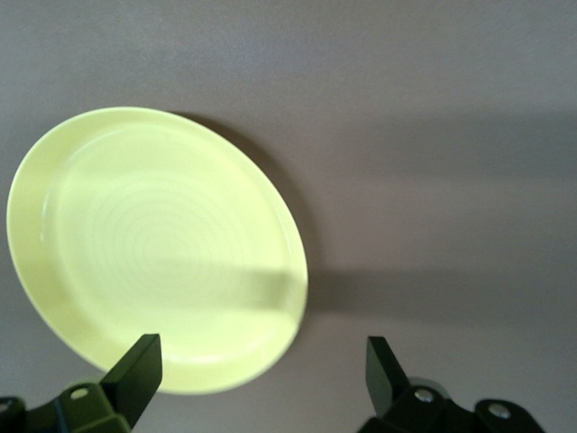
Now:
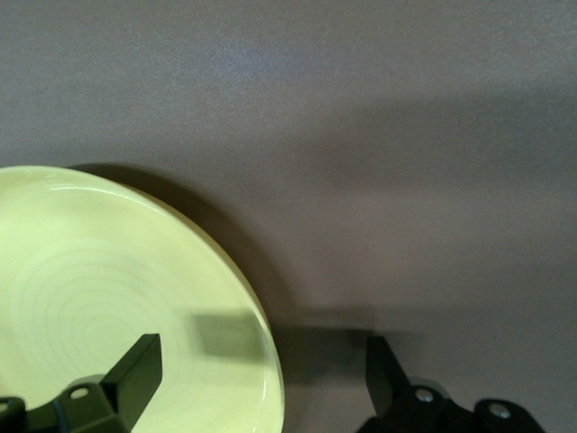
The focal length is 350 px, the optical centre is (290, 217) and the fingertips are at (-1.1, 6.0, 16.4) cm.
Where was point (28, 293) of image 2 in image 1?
[104, 209]
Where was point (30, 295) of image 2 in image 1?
[105, 210]
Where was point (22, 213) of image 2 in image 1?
[109, 146]
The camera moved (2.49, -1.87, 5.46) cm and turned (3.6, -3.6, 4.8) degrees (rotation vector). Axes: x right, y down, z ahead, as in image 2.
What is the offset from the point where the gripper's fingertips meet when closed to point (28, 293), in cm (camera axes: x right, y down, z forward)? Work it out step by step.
In image 1: (104, 209)
Lens distortion: small
Without the rotation = (104, 209) rotated by (-3.6, 3.6, -4.8) degrees = (132, 245)
Disparity in x = 132 - 28 = 104 px
Pixels from centre = 132 - 290 = -158 px
Depth = (focal length * move right - pixels from centre * move ahead) / disparity = (350 * 2.49 - (-158) * 5.46) / 104 = (871.5 - (-862.68)) / 104 = 1734.18 / 104 = 16.7 cm
Right of the camera ≈ -12.7 cm
Down from the camera ≈ 3.7 cm
Offset = (right, down, depth) - fingertips = (-12.7, 3.7, 16.7) - (-1.1, 6.0, 16.4) = (-11.6, -2.3, 0.3) cm
Between the fingers? no
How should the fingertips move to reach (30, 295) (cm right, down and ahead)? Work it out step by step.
In image 1: (105, 210)
Lens distortion: small
Without the rotation = (105, 210) rotated by (-3.6, 3.6, -4.8) degrees = (133, 246)
Disparity in x = 133 - 30 = 103 px
Pixels from centre = 133 - 290 = -157 px
Depth = (focal length * move right - pixels from centre * move ahead) / disparity = (350 * 2.49 - (-157) * 5.46) / 103 = (871.5 - (-857.22)) / 103 = 1728.72 / 103 = 16.8 cm
Right of the camera ≈ -12.7 cm
Down from the camera ≈ 3.8 cm
Offset = (right, down, depth) - fingertips = (-12.7, 3.8, 16.8) - (-1.1, 6.0, 16.4) = (-11.6, -2.2, 0.4) cm
Between the fingers? no
